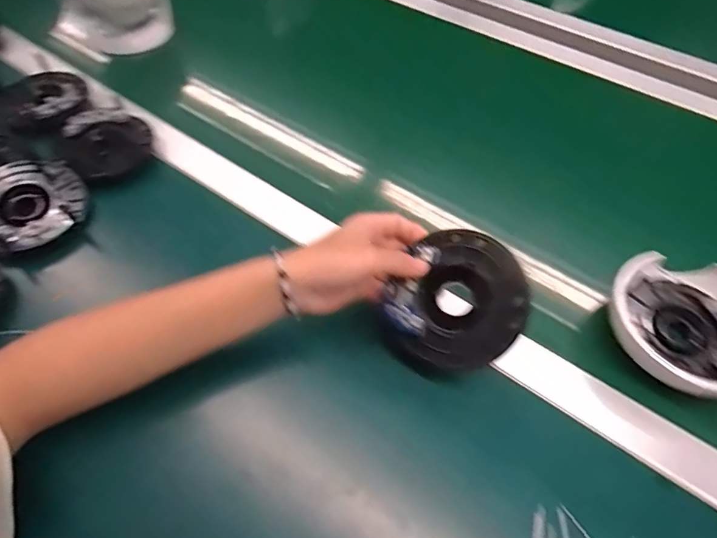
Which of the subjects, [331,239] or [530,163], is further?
[530,163]

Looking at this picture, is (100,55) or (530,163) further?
(530,163)

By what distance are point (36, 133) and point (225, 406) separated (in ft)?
1.229

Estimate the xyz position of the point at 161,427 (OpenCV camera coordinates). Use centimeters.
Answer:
(-15.6, 12.5, 36.1)

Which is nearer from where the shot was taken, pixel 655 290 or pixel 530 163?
pixel 655 290

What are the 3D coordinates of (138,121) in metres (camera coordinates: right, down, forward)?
(-0.246, -0.164, 0.508)

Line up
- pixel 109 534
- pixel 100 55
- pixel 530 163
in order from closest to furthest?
pixel 109 534
pixel 100 55
pixel 530 163

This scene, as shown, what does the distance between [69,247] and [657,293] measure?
535 mm

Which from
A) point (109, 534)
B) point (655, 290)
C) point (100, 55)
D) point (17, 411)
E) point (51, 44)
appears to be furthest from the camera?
point (51, 44)

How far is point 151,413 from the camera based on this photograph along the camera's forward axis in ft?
1.184

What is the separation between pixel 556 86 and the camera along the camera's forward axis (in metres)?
0.873

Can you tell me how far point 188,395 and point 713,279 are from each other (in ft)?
1.455

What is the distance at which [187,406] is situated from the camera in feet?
1.223

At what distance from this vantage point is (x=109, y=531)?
33.0cm

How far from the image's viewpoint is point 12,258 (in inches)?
16.03

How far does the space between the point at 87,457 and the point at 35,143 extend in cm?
35.3

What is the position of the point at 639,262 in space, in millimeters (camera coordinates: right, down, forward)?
(230, -5, 393)

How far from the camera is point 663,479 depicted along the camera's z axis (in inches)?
13.27

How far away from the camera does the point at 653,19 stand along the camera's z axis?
982 mm

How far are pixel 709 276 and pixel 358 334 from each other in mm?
297

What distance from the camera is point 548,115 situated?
2.954 ft

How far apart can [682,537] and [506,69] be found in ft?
2.664

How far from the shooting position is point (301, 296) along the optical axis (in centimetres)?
32.6
